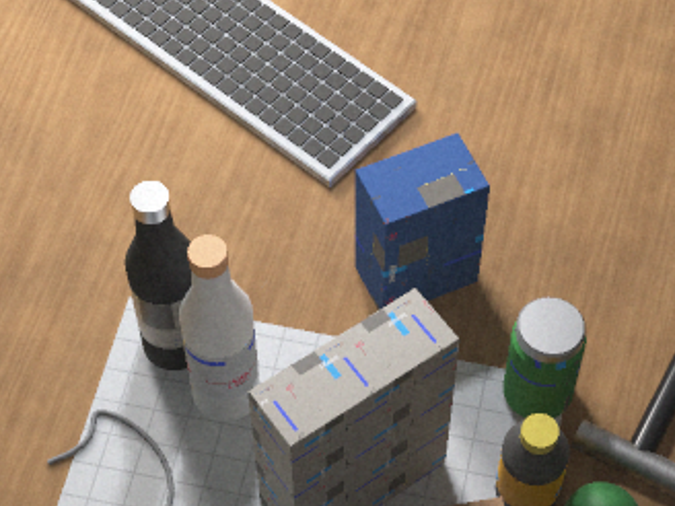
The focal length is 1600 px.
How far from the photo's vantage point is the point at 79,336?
145.7cm

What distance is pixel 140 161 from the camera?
156.1 centimetres

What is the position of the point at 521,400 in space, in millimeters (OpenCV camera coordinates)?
(159, 127, 1381)

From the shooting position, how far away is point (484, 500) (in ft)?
4.321

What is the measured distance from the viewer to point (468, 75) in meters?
1.617

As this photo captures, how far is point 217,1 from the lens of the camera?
1.653 meters

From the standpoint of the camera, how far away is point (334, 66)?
5.255ft

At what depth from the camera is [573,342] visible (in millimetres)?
1313

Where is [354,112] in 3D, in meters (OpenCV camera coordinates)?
(0.017, -0.138, 1.571)

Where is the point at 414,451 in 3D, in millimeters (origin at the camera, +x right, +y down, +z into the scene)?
(64, 163, 1319)

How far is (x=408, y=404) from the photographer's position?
1234 millimetres

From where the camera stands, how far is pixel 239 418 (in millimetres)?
1411
